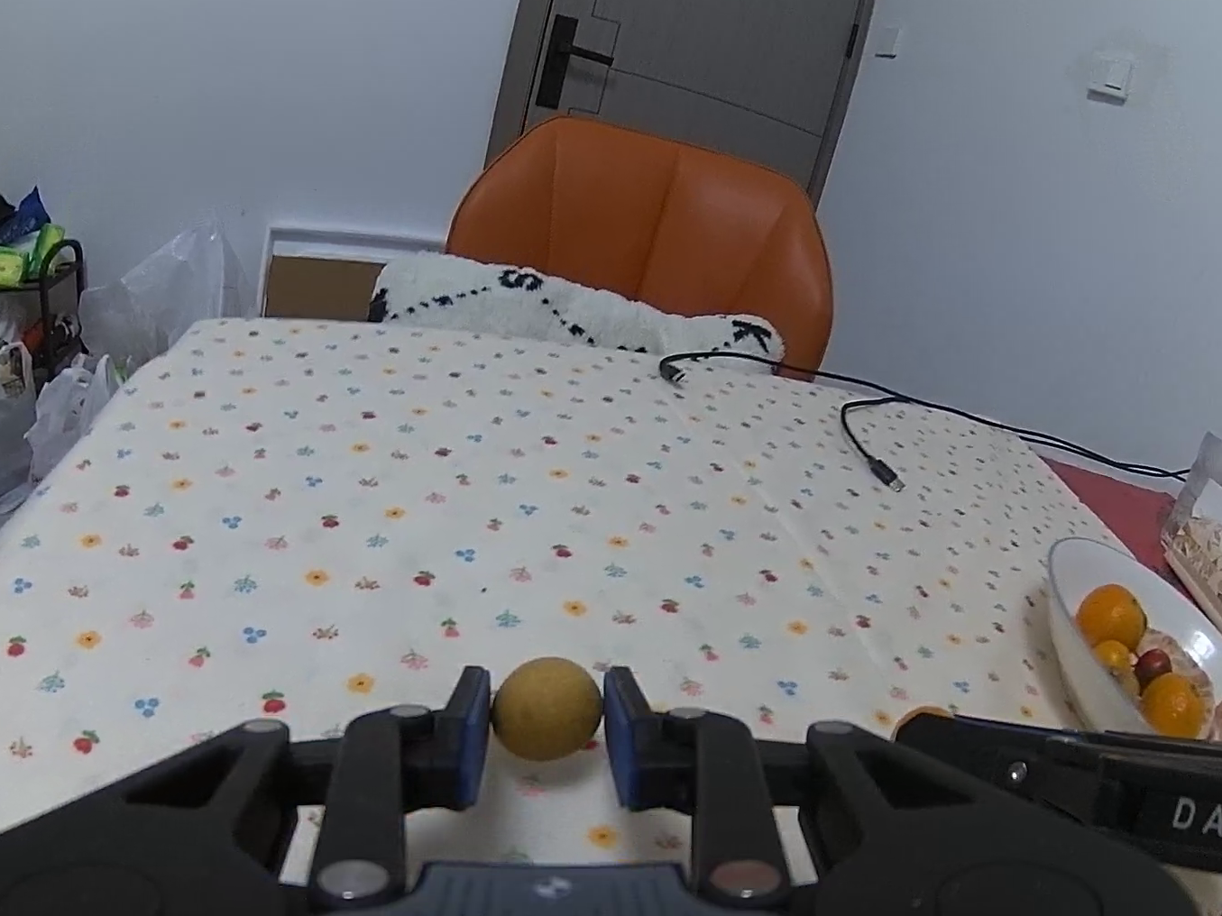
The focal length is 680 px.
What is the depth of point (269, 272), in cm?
137.8
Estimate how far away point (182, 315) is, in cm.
122.1
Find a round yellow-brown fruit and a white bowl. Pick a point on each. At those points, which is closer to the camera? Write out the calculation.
Round yellow-brown fruit: at (546, 709), depth: about 15.1 cm
White bowl: at (1081, 562), depth: about 29.3 cm
Compare the depths: 15.1 < 29.3
Closer to the camera: round yellow-brown fruit
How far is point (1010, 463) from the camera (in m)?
0.49
